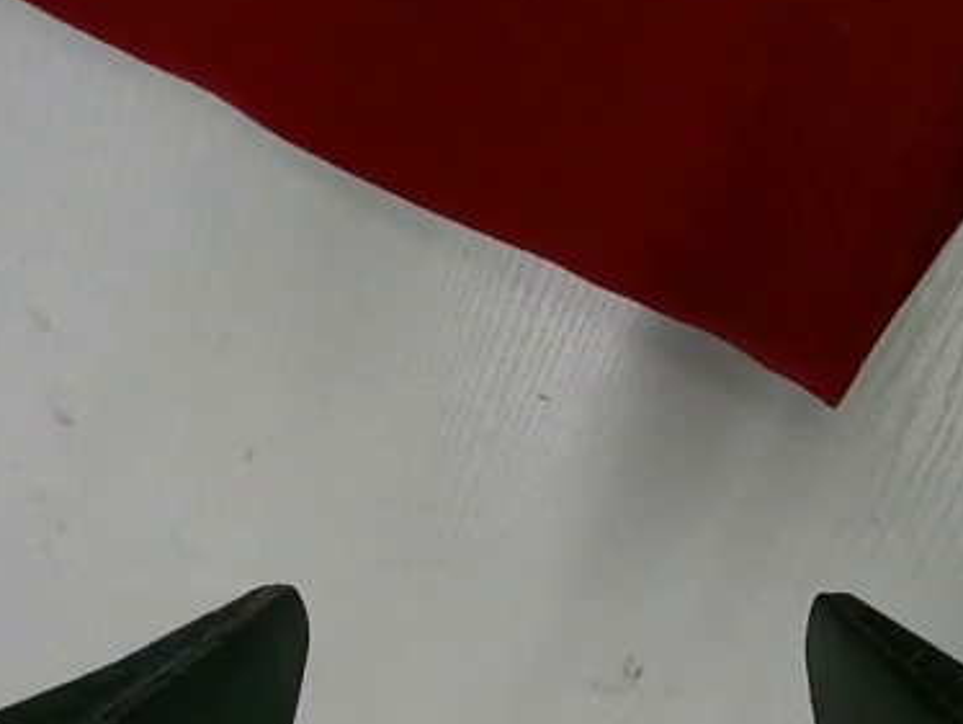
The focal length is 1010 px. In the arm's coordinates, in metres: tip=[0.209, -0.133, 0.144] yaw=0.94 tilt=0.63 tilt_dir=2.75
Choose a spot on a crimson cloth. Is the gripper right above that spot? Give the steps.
Crimson cloth: pixel (732, 88)
Where the gripper would land: (655, 429)
Offset right in the image ≈ 0.017 m
Offset up in the image ≈ 0.085 m
Image right, in the arm's axes = (cos(yaw), sin(yaw)) = (cos(0.94), sin(0.94)) = (0.590, 0.808)
Image up, in the arm's axes = (-sin(yaw), cos(yaw)) = (-0.808, 0.590)
Move = offset right * image right + offset up * image up = 0.017 * (0.590, 0.808) + 0.085 * (-0.808, 0.590) = (-0.059, 0.064) m
New position = tip + move = (0.209, -0.133) + (-0.059, 0.064) = (0.150, -0.069) m
Length of the move = sqrt((-0.059)^2 + 0.064^2) = 0.087 m
Lined up (within 0.02 m)? 0.087 >= 0.02, so no
